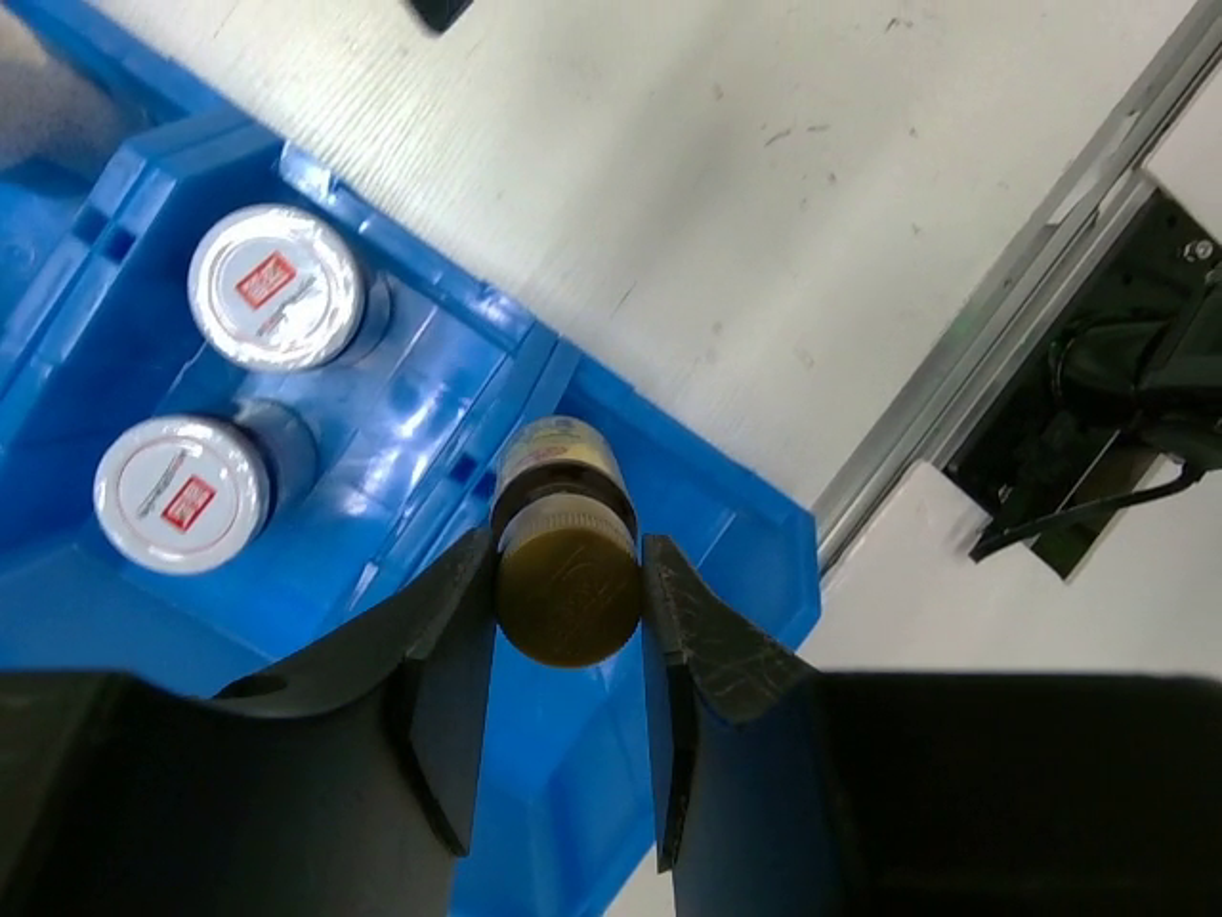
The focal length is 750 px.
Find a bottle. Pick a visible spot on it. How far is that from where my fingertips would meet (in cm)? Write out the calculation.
Where the fingertips would meet: at (569, 550), depth ≈ 14.9 cm
Bottle: at (188, 486), depth ≈ 28.2 cm
Forward = object depth - fingertip depth = 28.2 - 14.9 = 13.3 cm
Right of the fingertips ≈ -14.9 cm
Down from the fingertips ≈ -0.9 cm
Distance = √(forward² + right² + down²) = √(13.3² + (-14.9)² + (-0.9)²) = 20.0 cm
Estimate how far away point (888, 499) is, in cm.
42.7
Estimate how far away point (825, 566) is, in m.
0.431
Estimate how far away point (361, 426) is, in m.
0.380
